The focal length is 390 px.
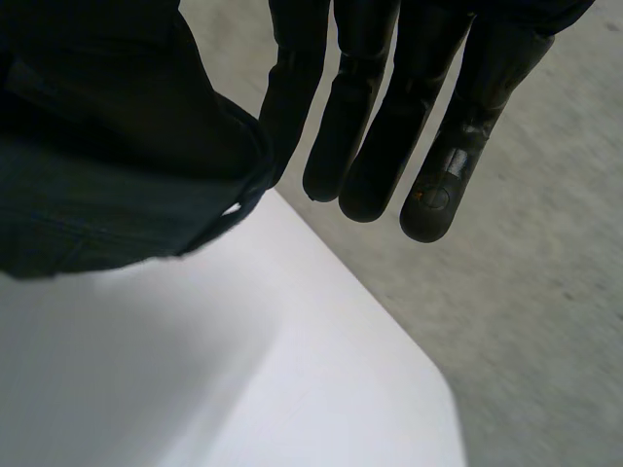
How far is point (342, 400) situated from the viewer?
0.35 metres

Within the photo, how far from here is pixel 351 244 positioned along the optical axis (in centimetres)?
57.9

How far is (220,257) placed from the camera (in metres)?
0.36

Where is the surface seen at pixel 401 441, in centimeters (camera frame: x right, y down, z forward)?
(9.2, 20.9, 37.7)

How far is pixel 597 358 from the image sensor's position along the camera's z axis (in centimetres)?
53.0

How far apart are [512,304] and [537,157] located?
206 mm

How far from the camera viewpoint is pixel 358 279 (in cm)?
58.7

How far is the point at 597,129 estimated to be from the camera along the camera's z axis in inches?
18.55

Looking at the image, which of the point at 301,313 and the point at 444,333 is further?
the point at 444,333

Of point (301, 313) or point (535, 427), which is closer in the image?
point (301, 313)

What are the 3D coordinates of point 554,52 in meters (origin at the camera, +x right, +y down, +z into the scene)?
(0.301, -0.218, 0.464)

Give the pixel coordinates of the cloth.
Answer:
(108,194)

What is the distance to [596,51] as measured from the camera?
1.490ft

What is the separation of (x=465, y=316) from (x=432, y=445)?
0.20 m

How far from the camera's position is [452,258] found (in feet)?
1.80

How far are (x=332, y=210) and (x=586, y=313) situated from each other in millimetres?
378

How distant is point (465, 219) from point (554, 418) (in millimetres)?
331

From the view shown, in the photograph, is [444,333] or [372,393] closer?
[372,393]
